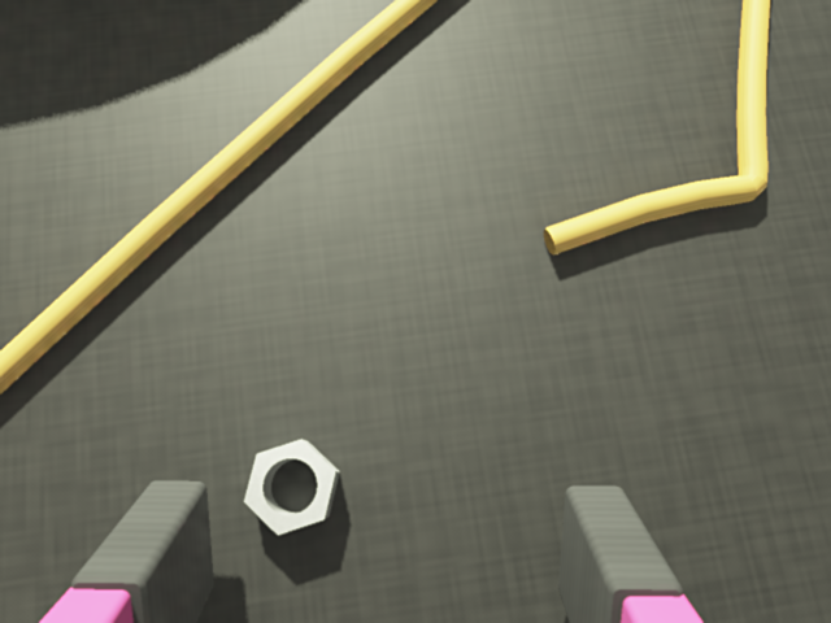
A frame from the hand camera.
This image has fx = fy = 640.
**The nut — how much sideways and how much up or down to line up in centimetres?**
left: 2.0 cm, up: 0.7 cm

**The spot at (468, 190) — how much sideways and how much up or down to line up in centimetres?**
right: 1.4 cm, up: 5.0 cm

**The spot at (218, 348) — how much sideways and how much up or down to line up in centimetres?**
left: 3.0 cm, up: 2.4 cm

